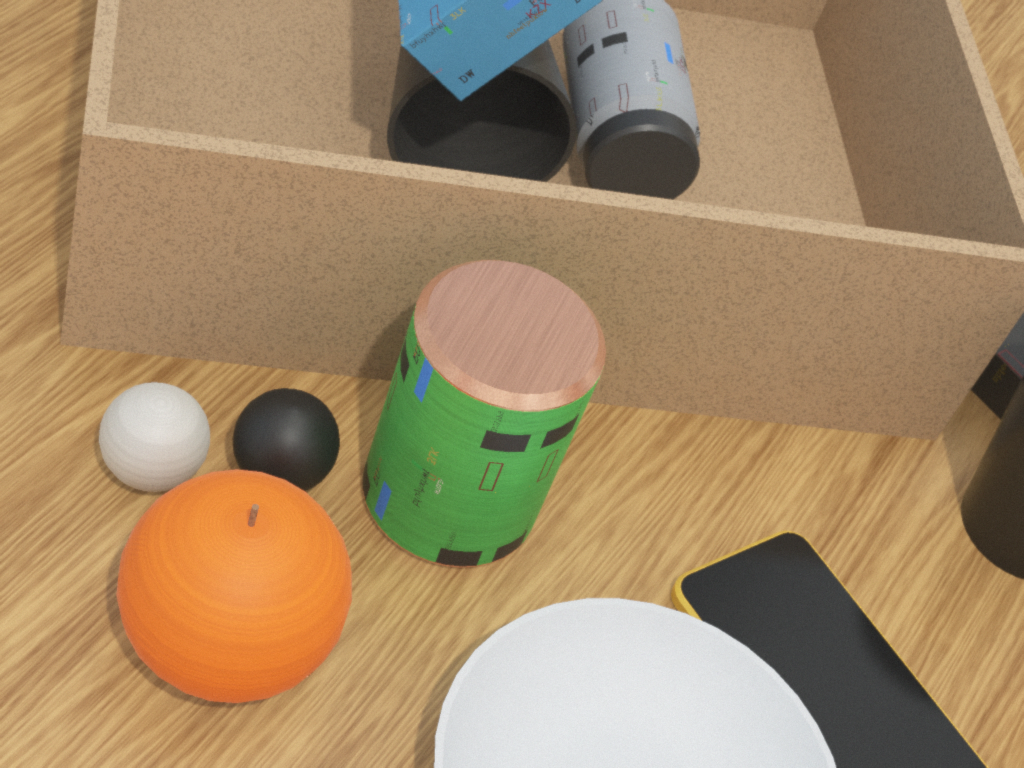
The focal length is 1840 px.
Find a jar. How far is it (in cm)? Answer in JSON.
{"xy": [632, 99], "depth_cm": 87.0}
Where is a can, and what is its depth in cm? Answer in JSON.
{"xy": [480, 411], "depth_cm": 66.7}
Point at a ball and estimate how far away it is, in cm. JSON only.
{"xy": [154, 437], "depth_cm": 70.0}
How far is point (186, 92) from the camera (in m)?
0.88
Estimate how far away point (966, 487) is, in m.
0.85
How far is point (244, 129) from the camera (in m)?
0.87
